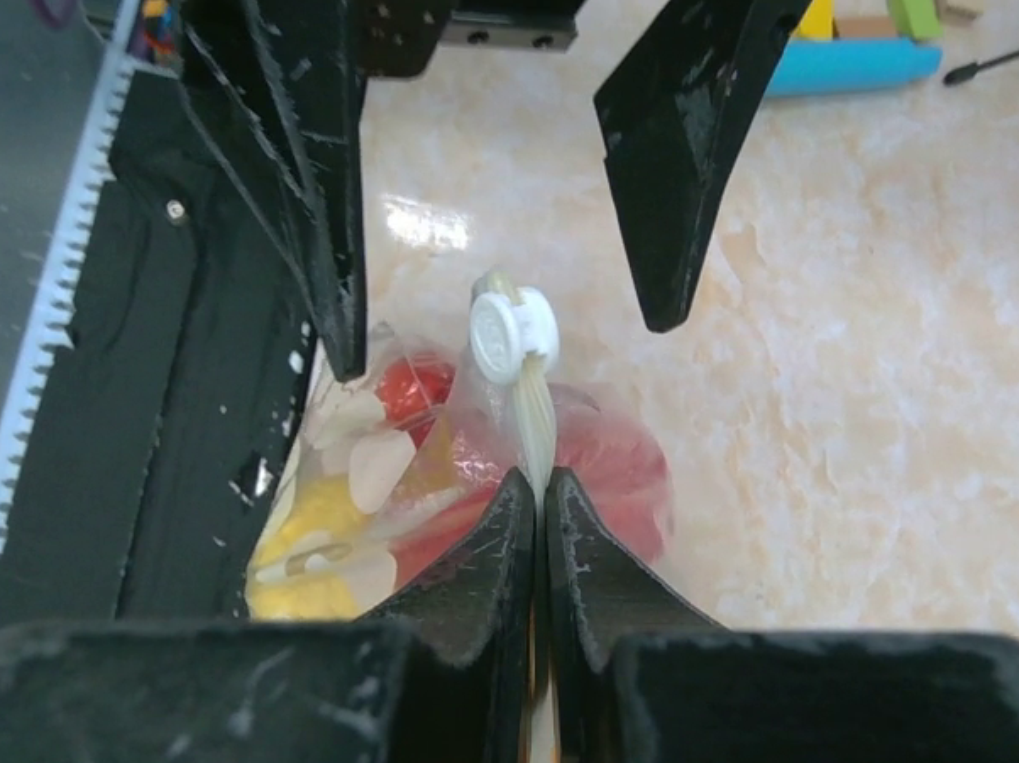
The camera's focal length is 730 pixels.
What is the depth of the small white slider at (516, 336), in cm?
12.4
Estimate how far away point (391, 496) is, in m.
0.201
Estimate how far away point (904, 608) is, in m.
0.445
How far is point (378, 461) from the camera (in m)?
0.210
